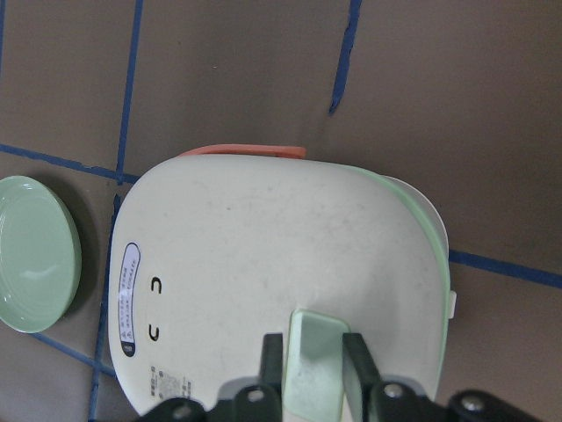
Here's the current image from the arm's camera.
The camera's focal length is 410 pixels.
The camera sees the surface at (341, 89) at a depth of 36.0 cm.
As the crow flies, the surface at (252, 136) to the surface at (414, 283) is 26.2 cm.
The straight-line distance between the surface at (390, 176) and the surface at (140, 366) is 23.9 cm.
